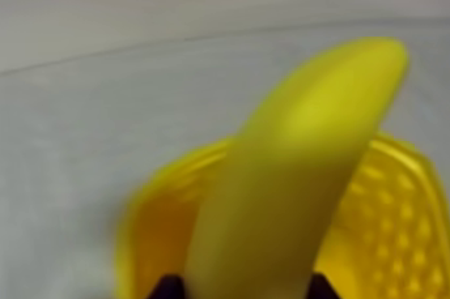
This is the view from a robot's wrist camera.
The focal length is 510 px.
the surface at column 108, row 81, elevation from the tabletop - 0.0 cm
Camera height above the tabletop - 35.1 cm
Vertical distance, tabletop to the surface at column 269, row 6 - 2.9 cm
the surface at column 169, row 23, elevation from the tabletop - 2.0 cm
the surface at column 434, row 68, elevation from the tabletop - 0.0 cm
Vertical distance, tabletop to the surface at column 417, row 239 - 7.3 cm
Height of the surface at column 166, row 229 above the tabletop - 8.6 cm
